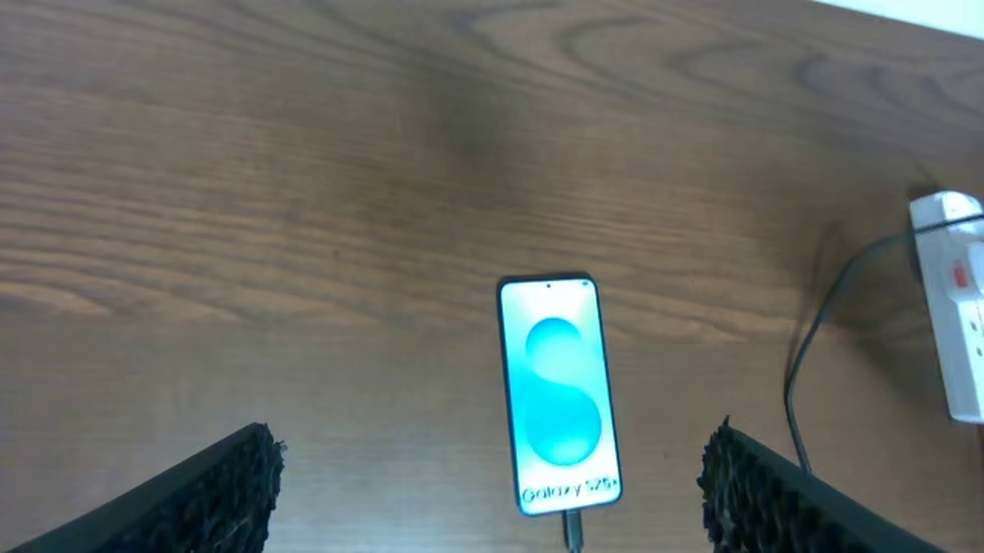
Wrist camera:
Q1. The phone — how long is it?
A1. It measures roughly 6.2 inches.

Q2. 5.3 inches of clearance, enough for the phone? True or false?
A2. True

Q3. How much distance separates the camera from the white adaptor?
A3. Roughly 17.4 inches from the viewpoint.

